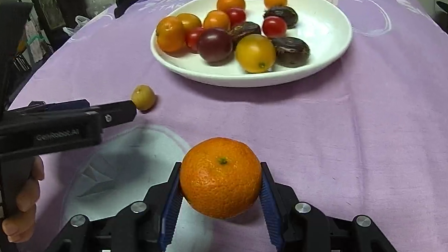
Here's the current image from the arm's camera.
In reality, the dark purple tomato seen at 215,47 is 1.5 in wide.
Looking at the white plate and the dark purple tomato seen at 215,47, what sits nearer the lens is the dark purple tomato.
